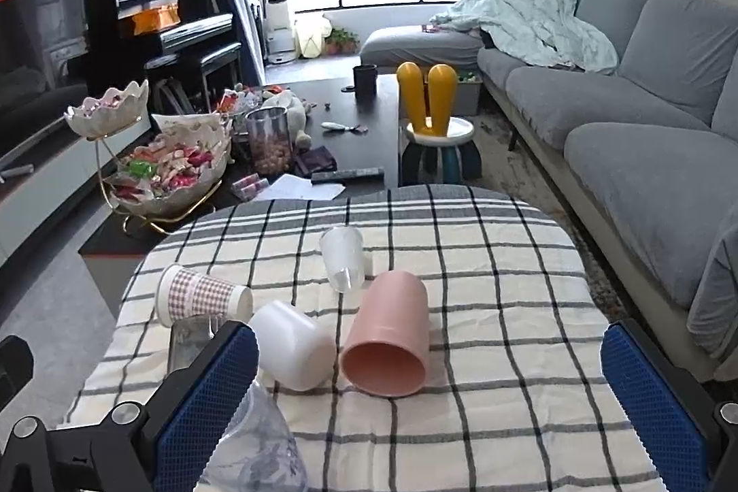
Is the small frosted cup located at (343, 257) narrow enough to fit between fingers with a 0.85in opening?
a: Yes
b: No
b
In the photo, compared with the matte white cup located at (290, 346), is the small frosted cup located at (343, 257) down or up?
a: down
b: up
b
Relative to the photo, should the small frosted cup located at (343, 257) be pushed down or up so it arrives at the smooth pink cup located at (385, 337)?
a: down
b: up
a
